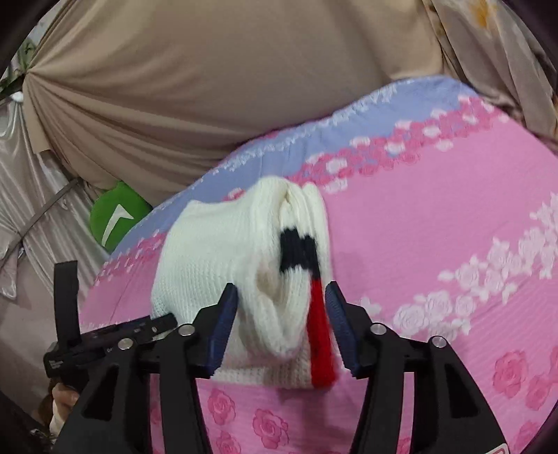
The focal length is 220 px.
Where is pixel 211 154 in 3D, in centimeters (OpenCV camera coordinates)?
(-24.3, -28.2, 68.5)

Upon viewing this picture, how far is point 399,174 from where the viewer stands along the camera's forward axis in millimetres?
255

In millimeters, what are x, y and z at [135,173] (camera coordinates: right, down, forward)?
(-585, -250, 694)

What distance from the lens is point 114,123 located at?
0.515 meters

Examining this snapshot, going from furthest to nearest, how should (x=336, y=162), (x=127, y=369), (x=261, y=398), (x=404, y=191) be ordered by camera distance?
1. (x=336, y=162)
2. (x=404, y=191)
3. (x=261, y=398)
4. (x=127, y=369)

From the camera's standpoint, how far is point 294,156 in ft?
1.420

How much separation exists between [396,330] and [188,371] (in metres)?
0.152

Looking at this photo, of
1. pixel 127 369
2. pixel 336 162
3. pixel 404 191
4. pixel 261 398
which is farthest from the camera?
pixel 336 162

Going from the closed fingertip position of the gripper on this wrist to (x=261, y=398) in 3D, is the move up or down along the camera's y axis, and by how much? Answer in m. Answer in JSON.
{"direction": "down", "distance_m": 0.105}

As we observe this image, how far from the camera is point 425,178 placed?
0.744ft

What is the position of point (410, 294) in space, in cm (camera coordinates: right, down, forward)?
(10.9, 5.0, 15.4)

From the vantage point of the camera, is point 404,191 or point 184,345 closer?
point 184,345

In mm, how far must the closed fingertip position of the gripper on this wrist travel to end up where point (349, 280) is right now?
92

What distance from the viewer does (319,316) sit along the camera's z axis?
0.494 feet

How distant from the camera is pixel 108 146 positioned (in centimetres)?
57.9

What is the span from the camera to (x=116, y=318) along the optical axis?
1.204ft

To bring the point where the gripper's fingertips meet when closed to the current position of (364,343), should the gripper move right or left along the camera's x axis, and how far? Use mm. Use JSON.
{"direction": "right", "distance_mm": 31}

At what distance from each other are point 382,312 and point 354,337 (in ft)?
0.342

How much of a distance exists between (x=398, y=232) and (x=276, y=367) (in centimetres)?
17.3

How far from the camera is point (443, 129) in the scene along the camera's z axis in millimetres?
268

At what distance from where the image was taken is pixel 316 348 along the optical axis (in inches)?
5.40

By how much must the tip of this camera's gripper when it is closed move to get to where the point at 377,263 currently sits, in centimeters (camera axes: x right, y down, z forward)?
(9.2, -1.0, 6.2)

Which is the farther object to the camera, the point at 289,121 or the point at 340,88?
the point at 289,121

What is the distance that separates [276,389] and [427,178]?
0.959 feet

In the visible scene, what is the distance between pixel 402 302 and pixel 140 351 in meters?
0.182

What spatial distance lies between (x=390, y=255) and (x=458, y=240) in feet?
0.245

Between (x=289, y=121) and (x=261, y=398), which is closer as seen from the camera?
(x=261, y=398)
